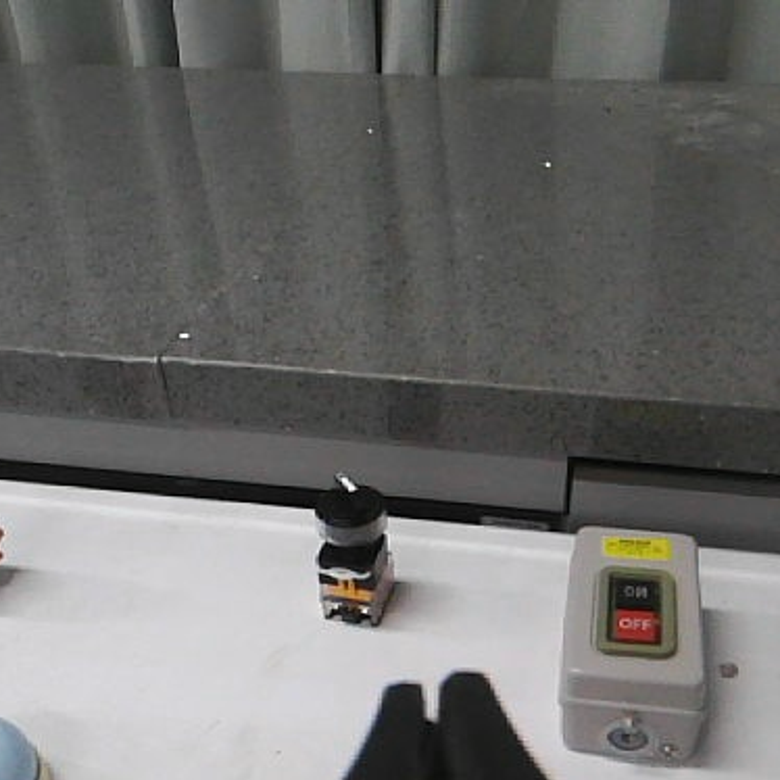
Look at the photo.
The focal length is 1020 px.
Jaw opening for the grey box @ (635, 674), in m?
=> 0.056 m.
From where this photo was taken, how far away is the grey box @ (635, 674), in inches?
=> 15.9 in.
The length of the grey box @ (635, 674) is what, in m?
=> 0.103 m.
